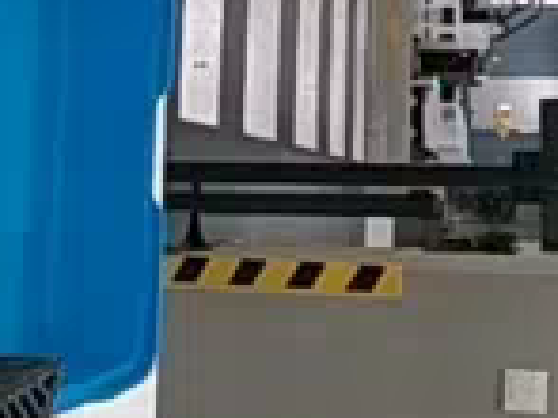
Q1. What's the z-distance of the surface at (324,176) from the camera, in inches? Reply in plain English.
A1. Along the camera's viewing axis, the surface at (324,176) is 71.1 in out.

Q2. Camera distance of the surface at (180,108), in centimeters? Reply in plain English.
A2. Measured from the camera, the surface at (180,108) is 286.0 cm away.

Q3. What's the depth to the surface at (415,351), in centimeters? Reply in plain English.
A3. Seen from the camera, the surface at (415,351) lies at a depth of 250.5 cm.

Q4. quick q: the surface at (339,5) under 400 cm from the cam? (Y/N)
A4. N

